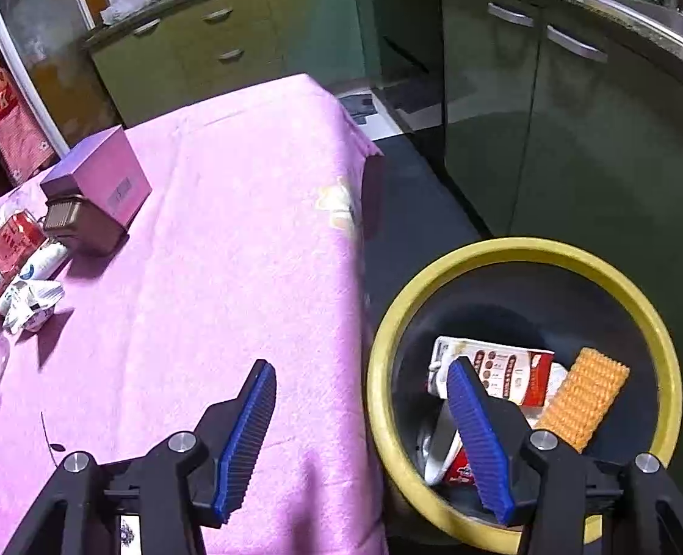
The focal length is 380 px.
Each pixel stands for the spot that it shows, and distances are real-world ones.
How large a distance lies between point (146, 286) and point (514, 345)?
31.5 cm

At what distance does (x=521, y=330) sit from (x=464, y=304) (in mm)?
65

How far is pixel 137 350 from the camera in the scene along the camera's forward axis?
0.22 meters

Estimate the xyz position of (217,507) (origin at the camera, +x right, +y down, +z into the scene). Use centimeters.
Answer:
(-2.5, 4.5, 6.1)

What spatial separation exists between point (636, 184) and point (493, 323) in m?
0.37

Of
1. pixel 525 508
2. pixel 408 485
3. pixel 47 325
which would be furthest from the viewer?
pixel 47 325

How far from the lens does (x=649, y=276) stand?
44.3 cm

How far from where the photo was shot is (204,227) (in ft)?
0.92

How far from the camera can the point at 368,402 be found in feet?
0.74

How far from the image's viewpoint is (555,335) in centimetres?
29.5

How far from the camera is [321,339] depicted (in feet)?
0.68

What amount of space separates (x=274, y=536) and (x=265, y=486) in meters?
0.03

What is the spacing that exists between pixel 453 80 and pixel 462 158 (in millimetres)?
240

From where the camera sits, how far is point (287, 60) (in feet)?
5.23

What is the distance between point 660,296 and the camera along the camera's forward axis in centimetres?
42.5

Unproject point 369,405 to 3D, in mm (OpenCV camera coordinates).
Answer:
(17, 79, 224)

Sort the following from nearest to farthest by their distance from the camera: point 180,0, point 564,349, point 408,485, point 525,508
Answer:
point 525,508 < point 408,485 < point 564,349 < point 180,0

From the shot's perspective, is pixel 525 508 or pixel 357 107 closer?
pixel 525 508

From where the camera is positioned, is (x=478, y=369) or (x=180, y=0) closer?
(x=478, y=369)

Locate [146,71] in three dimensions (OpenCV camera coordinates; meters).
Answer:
(-0.935, -0.973, 1.419)

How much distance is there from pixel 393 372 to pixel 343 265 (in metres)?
0.08

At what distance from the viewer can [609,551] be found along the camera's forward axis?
0.05m
